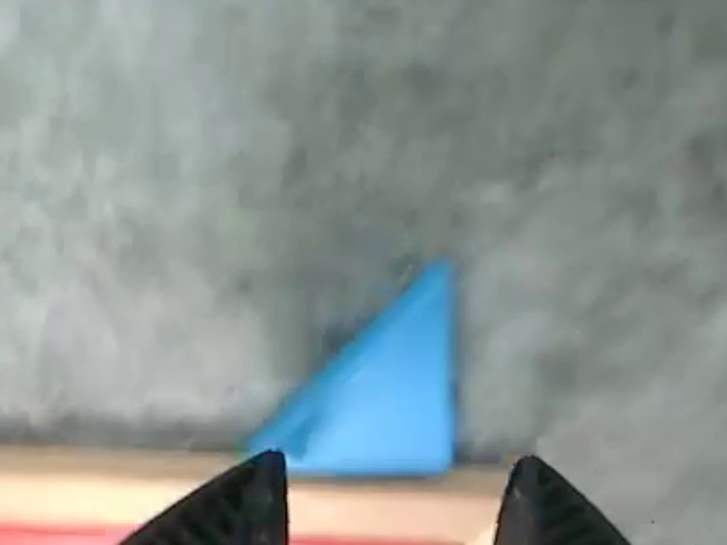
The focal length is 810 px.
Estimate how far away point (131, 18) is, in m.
0.112
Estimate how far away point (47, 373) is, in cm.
13.5
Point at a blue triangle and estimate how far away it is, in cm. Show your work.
Pixel: (374, 415)
Endpoints: (343, 350), (451, 465)
Size in pixels = sqrt((451 - 343)^2 + (465 - 350)^2) = 158 px
True size ≈ 2.6 cm
Distance = focal length * true size / size in pixels = 810 * 2.6 / 158 = 13.3 cm
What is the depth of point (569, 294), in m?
0.126
